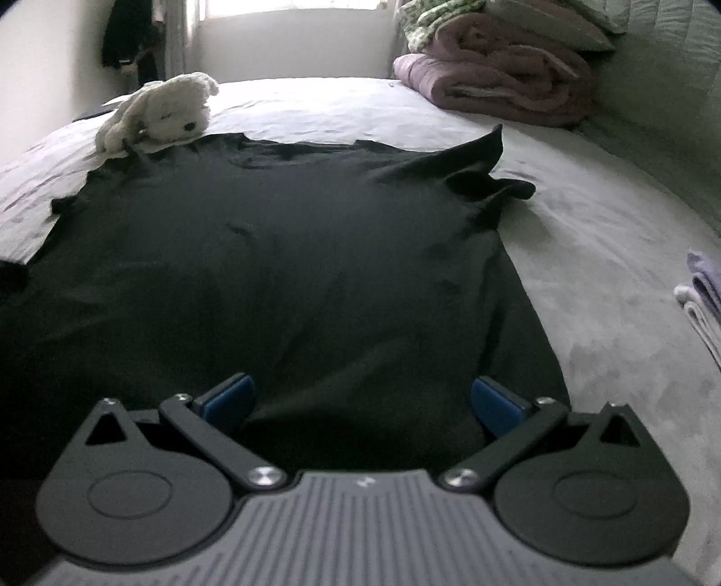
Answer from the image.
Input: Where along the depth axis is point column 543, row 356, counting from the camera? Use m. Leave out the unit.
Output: 0.165
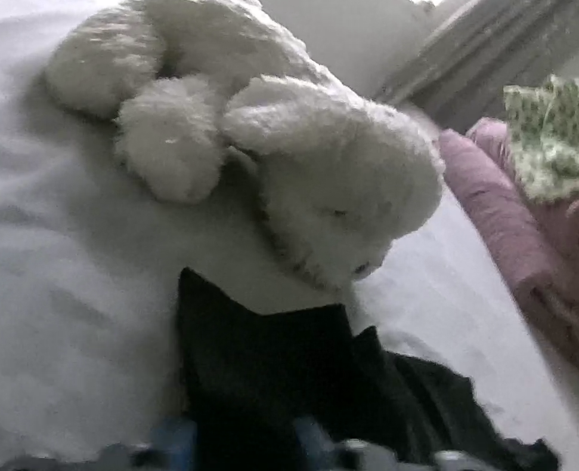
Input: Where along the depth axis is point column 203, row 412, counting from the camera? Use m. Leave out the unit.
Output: 0.147
